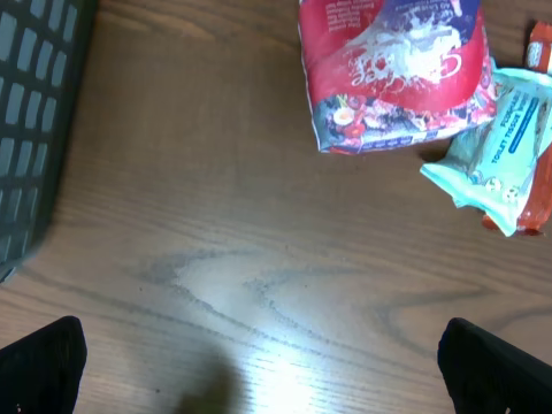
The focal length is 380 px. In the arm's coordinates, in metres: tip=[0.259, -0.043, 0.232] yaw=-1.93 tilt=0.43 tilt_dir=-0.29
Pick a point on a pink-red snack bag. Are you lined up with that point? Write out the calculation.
Pink-red snack bag: at (398, 62)
Where the gripper would land: (266, 236)
Offset right in the image ≈ 0.092 m
Offset up in the image ≈ 0.133 m
Image right, in the arm's axes = (cos(yaw), sin(yaw)) = (cos(-1.93), sin(-1.93)) = (-0.352, -0.936)
Image up, in the arm's axes = (-sin(yaw), cos(yaw)) = (0.936, -0.352)
Move = offset right × image right + offset up × image up = 0.092 × (-0.352, -0.936) + 0.133 × (0.936, -0.352) = (0.092, -0.133) m
New position = tip + move = (0.259, -0.043) + (0.092, -0.133) = (0.351, -0.176) m
Length of the move = √(0.092² + (-0.133)²) = 0.162 m
Lined up (within 0.02 m)? 0.162 ≥ 0.02, so no
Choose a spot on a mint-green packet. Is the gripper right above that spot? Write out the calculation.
Mint-green packet: at (484, 171)
Where the gripper would land: (266, 236)
Offset right in the image ≈ 0.165 m
Offset up in the image ≈ 0.058 m
Image right, in the arm's axes = (cos(yaw), sin(yaw)) = (cos(-1.93), sin(-1.93)) = (-0.352, -0.936)
Image up, in the arm's axes = (-sin(yaw), cos(yaw)) = (0.936, -0.352)
Move = offset right × image right + offset up × image up = 0.165 × (-0.352, -0.936) + 0.058 × (0.936, -0.352) = (-0.004, -0.175) m
New position = tip + move = (0.259, -0.043) + (-0.004, -0.175) = (0.255, -0.218) m
Length of the move = √((-0.004)² + (-0.175)²) = 0.175 m
Lined up (within 0.02 m)? 0.175 ≥ 0.02, so no
